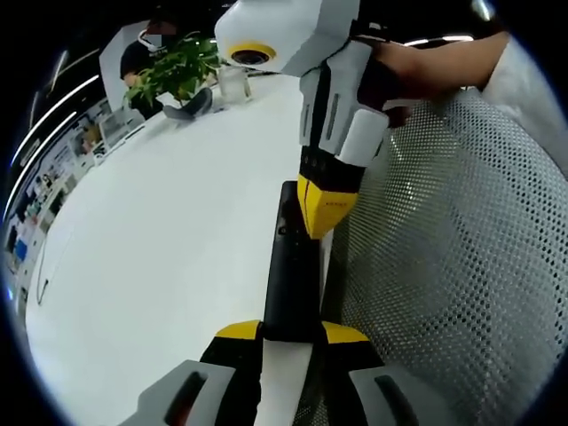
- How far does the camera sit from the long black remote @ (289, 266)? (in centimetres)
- It's roughly 13.9 cm from the lens.
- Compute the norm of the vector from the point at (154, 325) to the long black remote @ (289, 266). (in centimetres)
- That's roughly 14.0 cm.
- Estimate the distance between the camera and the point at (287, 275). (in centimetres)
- I'd say 13.4 cm.
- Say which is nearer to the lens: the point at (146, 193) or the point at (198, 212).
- That's the point at (198, 212).
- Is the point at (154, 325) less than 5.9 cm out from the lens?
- no
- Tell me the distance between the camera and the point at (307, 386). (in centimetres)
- Looks like 9.5 cm.
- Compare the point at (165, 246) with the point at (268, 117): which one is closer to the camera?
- It looks like the point at (165, 246) is nearer.
